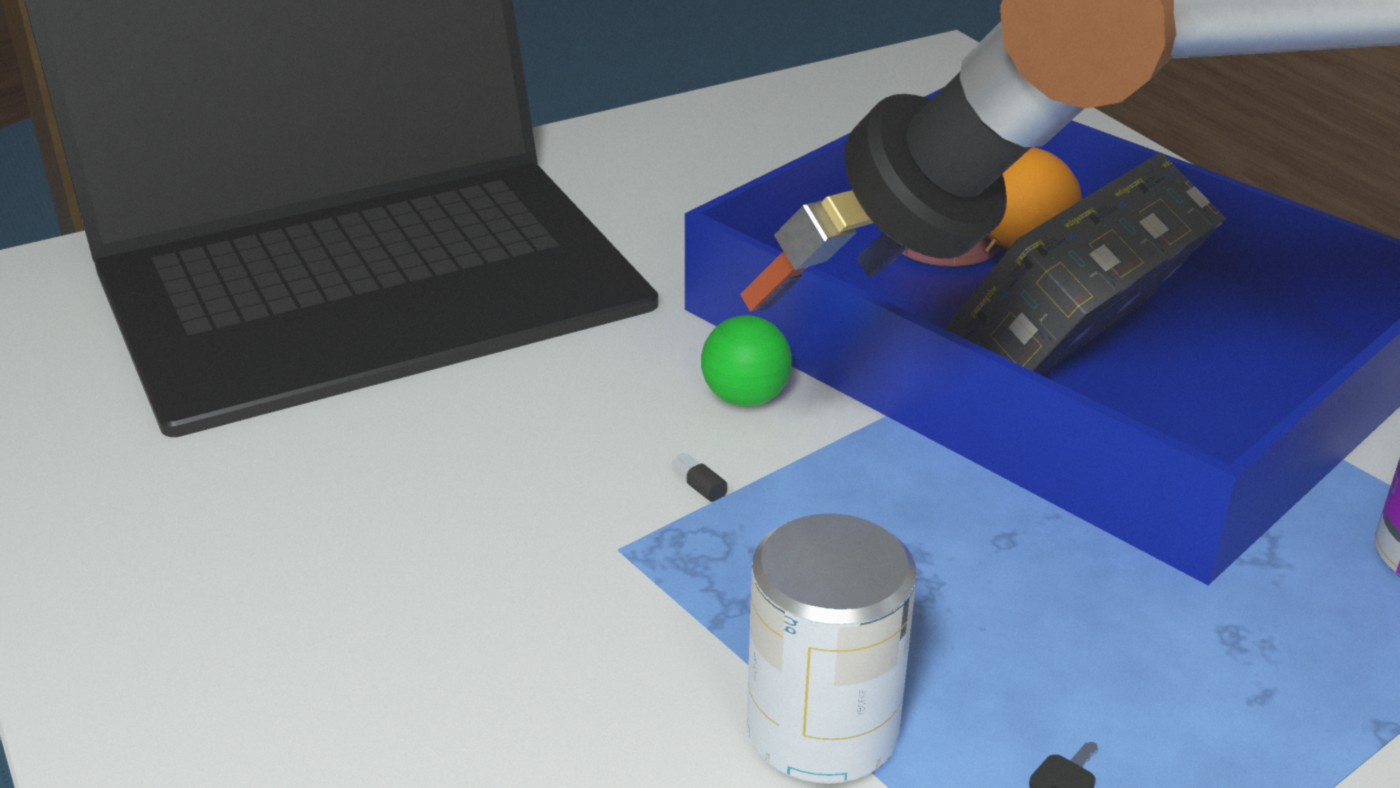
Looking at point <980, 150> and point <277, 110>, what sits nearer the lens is point <980, 150>.
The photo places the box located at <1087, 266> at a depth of 96.4 centimetres.
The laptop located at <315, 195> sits 119.1 centimetres from the camera.
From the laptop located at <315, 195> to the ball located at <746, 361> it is 39.9 centimetres.
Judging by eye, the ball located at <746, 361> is 97.7 centimetres from the camera.
